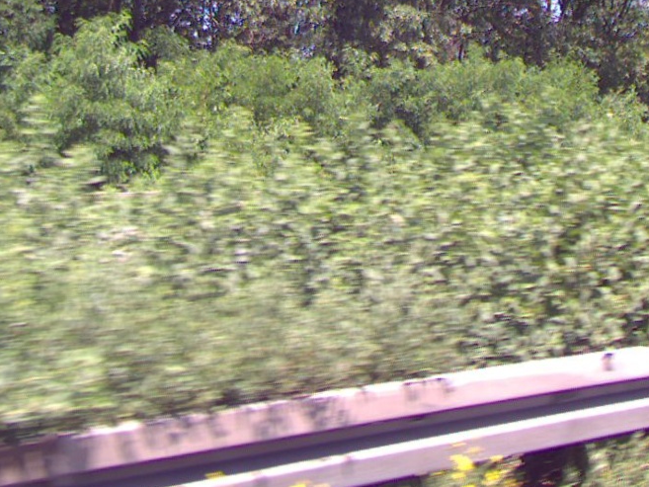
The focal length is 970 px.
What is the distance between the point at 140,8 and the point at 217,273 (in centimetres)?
3426

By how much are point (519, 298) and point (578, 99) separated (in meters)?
33.4

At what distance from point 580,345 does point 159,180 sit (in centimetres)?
161

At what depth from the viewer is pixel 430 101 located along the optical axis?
1308 inches

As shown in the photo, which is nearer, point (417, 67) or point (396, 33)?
point (417, 67)

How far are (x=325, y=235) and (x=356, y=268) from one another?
0.98 ft

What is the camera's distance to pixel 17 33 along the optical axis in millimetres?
30447

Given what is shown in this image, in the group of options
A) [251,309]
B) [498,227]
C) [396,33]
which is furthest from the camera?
[396,33]

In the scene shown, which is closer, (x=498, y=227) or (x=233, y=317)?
(x=233, y=317)

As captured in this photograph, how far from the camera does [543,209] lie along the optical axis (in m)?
3.87

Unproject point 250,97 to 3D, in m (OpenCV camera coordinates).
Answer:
(-2.38, -4.45, 30.47)

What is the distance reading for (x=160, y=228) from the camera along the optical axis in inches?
134

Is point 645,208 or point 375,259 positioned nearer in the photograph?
point 375,259

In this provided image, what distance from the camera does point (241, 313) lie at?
2714mm

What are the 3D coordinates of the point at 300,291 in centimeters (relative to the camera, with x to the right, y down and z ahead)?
(-10, 17, 379)

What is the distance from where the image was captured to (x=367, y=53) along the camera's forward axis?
111ft

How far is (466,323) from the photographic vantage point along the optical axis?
3.26 meters

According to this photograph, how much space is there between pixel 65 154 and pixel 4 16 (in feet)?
95.4

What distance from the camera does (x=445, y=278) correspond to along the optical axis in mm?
3572

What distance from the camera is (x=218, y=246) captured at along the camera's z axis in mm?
4029

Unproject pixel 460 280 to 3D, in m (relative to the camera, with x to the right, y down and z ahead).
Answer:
(0.48, 0.12, 3.53)

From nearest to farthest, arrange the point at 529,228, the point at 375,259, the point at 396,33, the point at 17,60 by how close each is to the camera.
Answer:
the point at 375,259 → the point at 529,228 → the point at 17,60 → the point at 396,33

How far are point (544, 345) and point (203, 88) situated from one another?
26.5m
